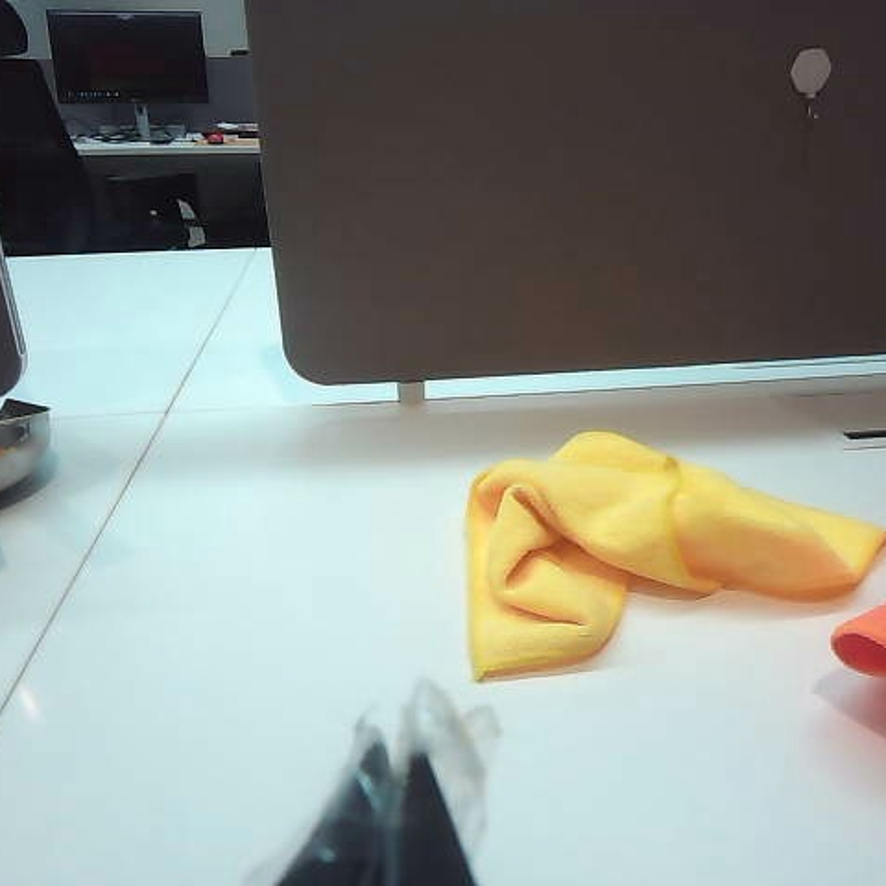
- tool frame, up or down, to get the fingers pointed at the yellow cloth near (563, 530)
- Down.
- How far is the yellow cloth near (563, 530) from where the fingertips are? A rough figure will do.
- About 36 centimeters.
